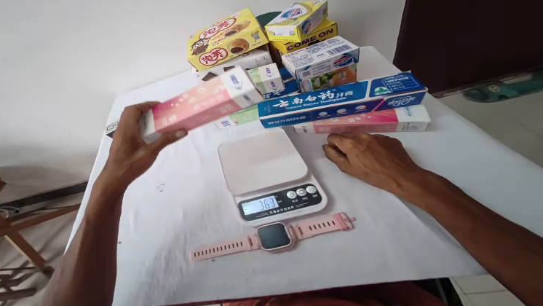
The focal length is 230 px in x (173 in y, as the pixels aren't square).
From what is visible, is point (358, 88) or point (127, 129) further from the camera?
point (358, 88)

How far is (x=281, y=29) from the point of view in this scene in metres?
0.346

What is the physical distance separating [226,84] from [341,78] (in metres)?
0.224

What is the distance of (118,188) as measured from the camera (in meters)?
0.271

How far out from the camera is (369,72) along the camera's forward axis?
0.517 metres

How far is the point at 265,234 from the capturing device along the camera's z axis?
1.175ft

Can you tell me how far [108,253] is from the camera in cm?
28.6

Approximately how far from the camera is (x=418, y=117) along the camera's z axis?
38.6 cm

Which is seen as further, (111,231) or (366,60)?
(366,60)

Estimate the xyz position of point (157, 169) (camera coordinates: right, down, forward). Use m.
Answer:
(-0.243, 0.050, 0.481)

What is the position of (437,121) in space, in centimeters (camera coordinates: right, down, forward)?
(24.8, -6.8, 41.3)

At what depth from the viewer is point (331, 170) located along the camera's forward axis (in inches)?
15.79

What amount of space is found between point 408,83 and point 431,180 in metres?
0.172

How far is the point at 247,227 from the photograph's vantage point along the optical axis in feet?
1.221

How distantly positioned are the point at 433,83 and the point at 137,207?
1.320m

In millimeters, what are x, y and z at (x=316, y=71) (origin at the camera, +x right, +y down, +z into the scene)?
(71, -169, 364)

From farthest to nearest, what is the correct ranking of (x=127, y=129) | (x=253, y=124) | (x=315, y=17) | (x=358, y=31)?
1. (x=358, y=31)
2. (x=253, y=124)
3. (x=315, y=17)
4. (x=127, y=129)

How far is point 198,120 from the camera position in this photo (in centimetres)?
29.0

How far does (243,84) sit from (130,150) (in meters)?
0.178

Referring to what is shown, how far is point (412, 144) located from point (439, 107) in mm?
108

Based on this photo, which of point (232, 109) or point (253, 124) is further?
point (253, 124)

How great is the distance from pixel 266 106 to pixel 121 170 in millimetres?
255

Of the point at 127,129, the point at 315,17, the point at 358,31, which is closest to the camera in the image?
the point at 127,129
